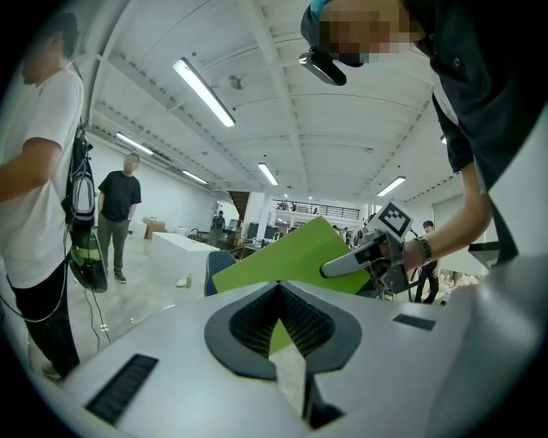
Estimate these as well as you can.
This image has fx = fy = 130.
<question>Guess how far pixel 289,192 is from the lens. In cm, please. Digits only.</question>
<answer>465.0</answer>
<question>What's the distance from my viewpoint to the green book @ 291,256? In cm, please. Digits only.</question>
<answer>21.8</answer>
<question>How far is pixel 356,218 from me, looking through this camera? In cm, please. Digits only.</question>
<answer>467.9</answer>
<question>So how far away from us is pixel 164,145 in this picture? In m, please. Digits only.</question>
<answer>2.646</answer>
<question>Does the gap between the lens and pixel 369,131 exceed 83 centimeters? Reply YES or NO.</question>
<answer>YES</answer>
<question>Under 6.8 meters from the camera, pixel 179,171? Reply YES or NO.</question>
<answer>YES</answer>
